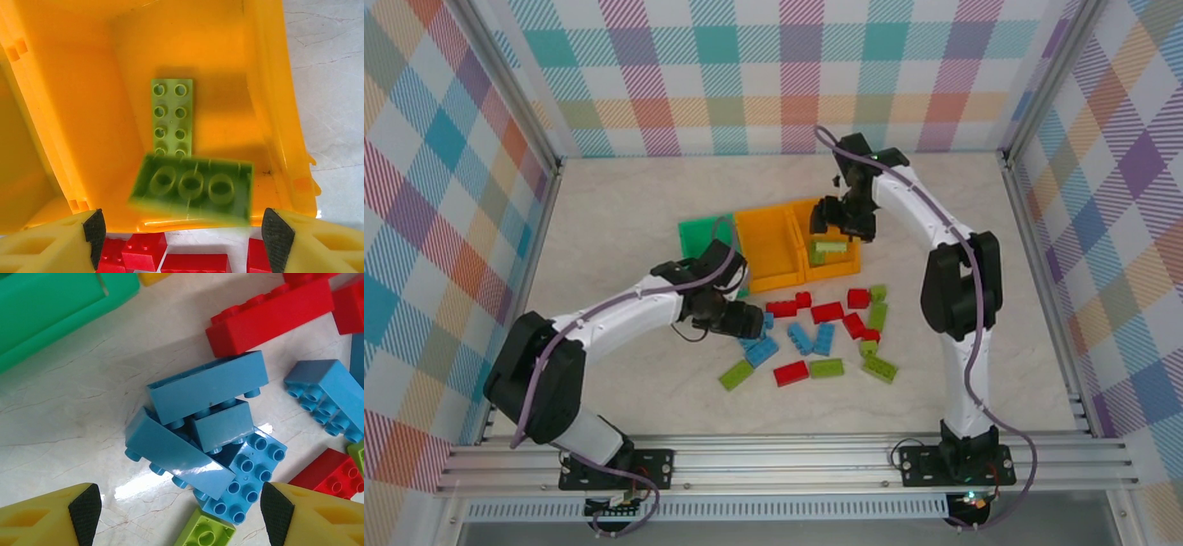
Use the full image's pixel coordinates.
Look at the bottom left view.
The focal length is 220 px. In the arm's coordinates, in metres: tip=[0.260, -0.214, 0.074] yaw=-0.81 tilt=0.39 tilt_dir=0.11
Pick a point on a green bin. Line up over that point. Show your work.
Green bin: pixel (50, 301)
Where the gripper would land: (168, 469)
Error right in the image ≈ -0.047 m
Error up in the image ≈ 0.078 m
Image right, in the arm's axes = (cos(yaw), sin(yaw)) = (cos(-0.81), sin(-0.81)) = (0.689, -0.724)
Image up, in the arm's axes = (-sin(yaw), cos(yaw)) = (0.724, 0.689)
Move = error right × image right + error up × image up = -0.047 × (0.689, -0.724) + 0.078 × (0.724, 0.689) = (0.024, 0.088) m
Target = tip + move = (0.260, -0.214) + (0.024, 0.088) = (0.284, -0.126) m
Distance to move = √(0.024² + 0.088²) = 0.091 m
Lined up before the move (within 0.02 m)? 0.091 ≥ 0.02, so no
